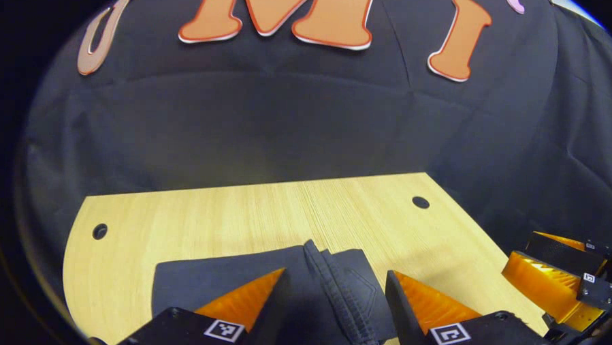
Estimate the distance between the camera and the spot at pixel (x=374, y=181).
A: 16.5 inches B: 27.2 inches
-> B
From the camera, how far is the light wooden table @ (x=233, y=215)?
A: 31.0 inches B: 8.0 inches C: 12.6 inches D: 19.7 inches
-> D
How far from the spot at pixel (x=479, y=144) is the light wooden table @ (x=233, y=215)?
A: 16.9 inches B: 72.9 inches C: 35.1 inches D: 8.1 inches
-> C
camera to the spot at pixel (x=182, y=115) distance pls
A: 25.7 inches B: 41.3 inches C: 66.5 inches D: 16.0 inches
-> D
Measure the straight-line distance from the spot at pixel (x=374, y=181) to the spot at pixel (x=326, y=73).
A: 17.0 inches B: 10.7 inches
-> A
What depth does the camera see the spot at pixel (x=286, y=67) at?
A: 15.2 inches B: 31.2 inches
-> A
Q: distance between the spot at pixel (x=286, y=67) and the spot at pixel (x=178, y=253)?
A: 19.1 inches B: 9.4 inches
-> A
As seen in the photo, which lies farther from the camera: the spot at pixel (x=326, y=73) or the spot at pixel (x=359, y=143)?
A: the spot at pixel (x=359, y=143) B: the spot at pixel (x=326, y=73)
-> A
